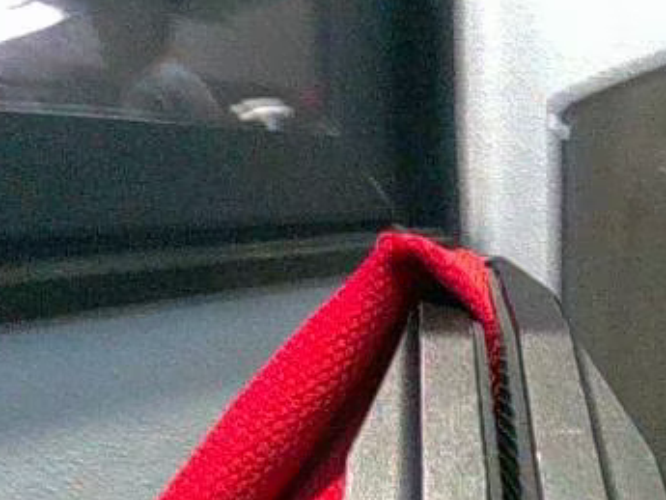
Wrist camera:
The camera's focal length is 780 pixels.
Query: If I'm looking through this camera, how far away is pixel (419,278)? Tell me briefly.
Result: Relative to the camera, pixel (419,278) sits at a depth of 9.8 centimetres.
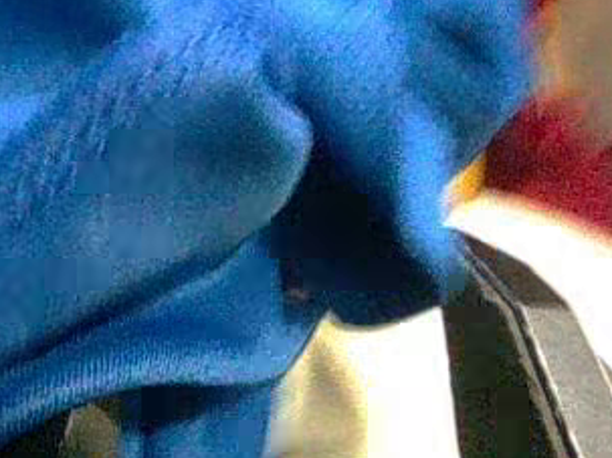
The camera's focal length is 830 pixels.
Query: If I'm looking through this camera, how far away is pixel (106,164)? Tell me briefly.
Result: Relative to the camera, pixel (106,164) sits at a depth of 6.1 centimetres.
